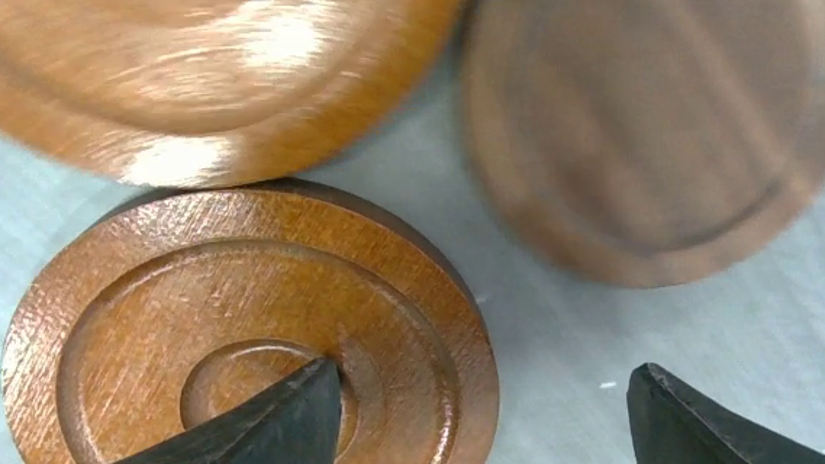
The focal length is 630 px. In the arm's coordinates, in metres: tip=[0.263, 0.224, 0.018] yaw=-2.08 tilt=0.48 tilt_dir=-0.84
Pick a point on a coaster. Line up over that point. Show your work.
Coaster: at (219, 286)
Spot straight below the gripper: (482, 375)
Gap right in the picture: about -0.056 m
Gap up in the picture: about 0.027 m
Picture right, in the arm's axes = (cos(yaw), sin(yaw)) = (cos(-2.08), sin(-2.08)) = (-0.487, -0.873)
Picture up, in the arm's axes = (-sin(yaw), cos(yaw)) = (0.873, -0.487)
Move = gap right * picture right + gap up * picture up = -0.056 * (-0.487, -0.873) + 0.027 * (0.873, -0.487) = (0.051, 0.036) m
Goal = tip + move = (0.263, 0.224) + (0.051, 0.036) = (0.314, 0.260) m
Distance to move = sqrt(0.051^2 + 0.036^2) = 0.062 m
Lined up before moving (within 0.02 m)? 0.062 >= 0.02, so no
